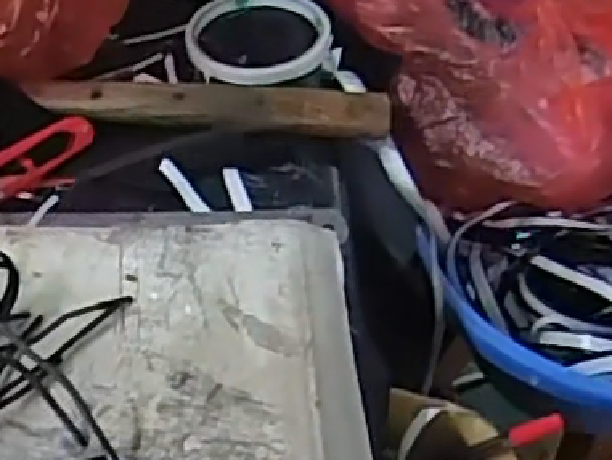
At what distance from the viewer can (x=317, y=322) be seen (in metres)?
0.395

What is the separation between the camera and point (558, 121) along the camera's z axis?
0.660 m

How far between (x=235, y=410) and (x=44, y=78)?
225 mm

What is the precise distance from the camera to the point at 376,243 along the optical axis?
1.628 feet

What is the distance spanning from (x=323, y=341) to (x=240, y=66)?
0.205 meters

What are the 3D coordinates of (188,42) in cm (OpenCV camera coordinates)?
(-7.0, -11.2, 55.3)

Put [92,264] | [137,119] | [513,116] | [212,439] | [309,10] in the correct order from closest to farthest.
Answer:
[212,439]
[92,264]
[137,119]
[309,10]
[513,116]

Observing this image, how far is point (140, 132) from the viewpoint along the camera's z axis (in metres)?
0.488

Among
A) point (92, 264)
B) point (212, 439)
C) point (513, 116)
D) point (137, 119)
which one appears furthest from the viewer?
point (513, 116)

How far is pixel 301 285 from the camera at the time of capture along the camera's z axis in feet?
1.332

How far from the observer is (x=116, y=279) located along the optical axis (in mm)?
400

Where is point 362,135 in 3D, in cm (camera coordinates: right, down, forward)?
(2.9, -5.0, 50.0)

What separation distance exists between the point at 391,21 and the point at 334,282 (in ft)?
1.104

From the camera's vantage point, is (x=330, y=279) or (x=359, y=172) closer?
(x=330, y=279)

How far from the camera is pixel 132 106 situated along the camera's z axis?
0.488 metres

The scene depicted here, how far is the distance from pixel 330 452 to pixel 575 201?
0.401m

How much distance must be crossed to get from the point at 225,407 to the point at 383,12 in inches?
16.47

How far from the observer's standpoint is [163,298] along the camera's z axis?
39.3 cm

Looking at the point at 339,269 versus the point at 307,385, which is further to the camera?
the point at 339,269

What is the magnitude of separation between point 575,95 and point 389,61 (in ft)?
0.456

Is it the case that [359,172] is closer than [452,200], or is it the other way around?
[359,172]

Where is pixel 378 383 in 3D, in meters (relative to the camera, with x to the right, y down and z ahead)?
(0.035, 0.076, 0.480)

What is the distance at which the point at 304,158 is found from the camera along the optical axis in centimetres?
49.1
